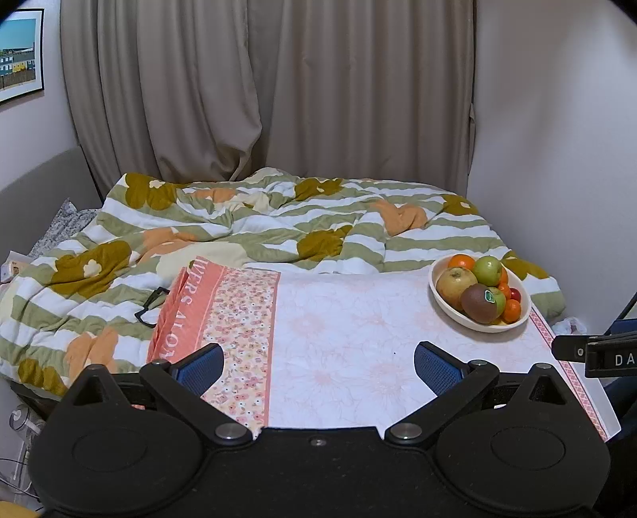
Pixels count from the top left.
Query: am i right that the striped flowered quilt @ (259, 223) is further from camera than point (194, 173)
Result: no
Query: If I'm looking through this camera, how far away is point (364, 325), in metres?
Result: Depth: 0.443 m.
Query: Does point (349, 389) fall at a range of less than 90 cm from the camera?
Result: yes
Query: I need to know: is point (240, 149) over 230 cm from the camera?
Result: no
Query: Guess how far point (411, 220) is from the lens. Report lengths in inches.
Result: 41.8 in.
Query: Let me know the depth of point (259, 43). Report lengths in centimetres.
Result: Roughly 106.0 cm.
